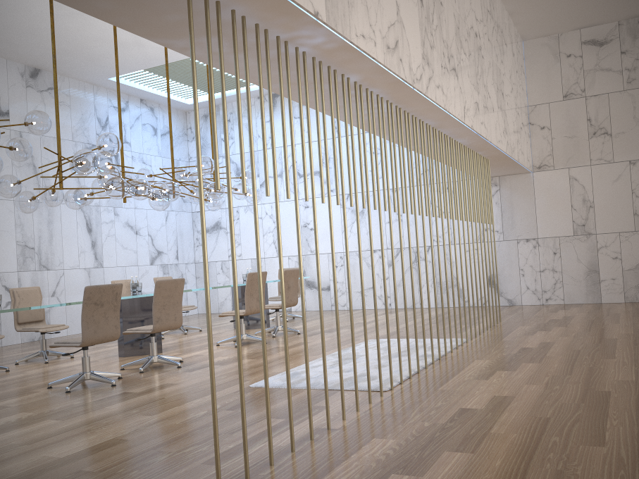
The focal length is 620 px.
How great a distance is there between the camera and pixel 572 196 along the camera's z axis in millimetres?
11530

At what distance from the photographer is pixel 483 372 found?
18.2ft

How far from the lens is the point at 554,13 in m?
10.6

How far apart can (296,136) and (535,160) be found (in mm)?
5154

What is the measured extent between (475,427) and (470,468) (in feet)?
2.47

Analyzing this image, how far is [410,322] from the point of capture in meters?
10.2

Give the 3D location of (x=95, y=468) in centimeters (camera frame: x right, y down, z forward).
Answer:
(-126, 129, 348)

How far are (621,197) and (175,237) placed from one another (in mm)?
9481

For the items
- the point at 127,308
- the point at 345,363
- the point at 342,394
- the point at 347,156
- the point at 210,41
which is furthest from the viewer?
the point at 127,308

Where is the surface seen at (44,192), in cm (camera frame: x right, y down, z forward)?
(-346, -59, 783)

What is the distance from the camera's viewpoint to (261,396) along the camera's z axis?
16.8ft

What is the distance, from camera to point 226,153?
3.19 meters

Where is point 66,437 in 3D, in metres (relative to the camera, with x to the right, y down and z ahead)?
(-1.71, 1.34, 4.20)

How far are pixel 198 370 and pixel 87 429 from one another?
2276mm

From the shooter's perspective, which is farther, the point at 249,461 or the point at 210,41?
the point at 249,461

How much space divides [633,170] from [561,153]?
4.05 feet

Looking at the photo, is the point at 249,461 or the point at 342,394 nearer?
the point at 249,461

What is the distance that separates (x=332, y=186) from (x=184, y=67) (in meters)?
3.93

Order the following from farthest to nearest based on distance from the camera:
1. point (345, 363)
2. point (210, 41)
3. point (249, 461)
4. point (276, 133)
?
point (276, 133) > point (345, 363) > point (249, 461) > point (210, 41)

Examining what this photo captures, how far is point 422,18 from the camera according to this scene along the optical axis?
568cm

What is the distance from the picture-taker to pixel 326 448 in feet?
11.8

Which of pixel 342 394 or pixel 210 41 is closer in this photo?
pixel 210 41

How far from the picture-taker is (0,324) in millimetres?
10445
